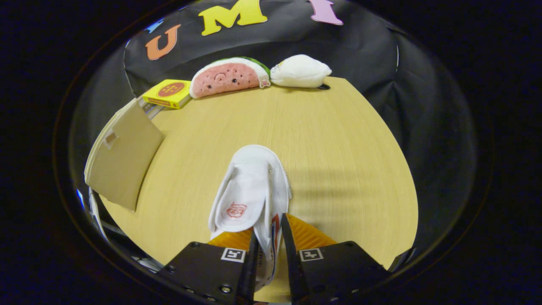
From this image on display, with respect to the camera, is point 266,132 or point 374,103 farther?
point 374,103

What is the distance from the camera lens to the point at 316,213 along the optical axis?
16.8cm

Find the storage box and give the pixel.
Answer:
(120, 156)

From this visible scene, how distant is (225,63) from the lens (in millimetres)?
328

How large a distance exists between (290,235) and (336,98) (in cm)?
43.0

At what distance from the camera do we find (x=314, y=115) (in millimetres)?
312

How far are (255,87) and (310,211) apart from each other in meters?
0.47

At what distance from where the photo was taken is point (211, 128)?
304mm

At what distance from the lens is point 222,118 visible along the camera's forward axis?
33.0 centimetres

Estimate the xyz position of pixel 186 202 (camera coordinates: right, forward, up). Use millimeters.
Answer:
(-155, 187, -95)

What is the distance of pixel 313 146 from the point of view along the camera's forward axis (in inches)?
9.74

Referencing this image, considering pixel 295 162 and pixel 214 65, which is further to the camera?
pixel 214 65

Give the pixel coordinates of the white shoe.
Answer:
[250,194]

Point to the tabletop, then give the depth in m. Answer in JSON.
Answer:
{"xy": [338, 148], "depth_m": 0.241}

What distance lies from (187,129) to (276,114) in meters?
0.25

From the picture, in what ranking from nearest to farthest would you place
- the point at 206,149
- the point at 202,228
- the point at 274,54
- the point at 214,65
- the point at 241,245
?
the point at 241,245, the point at 202,228, the point at 206,149, the point at 214,65, the point at 274,54

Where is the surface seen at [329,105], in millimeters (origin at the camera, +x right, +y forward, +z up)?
(154, 339, 159)

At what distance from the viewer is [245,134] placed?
11.06 inches

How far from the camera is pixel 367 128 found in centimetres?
27.7

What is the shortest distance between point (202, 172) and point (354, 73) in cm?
86.4
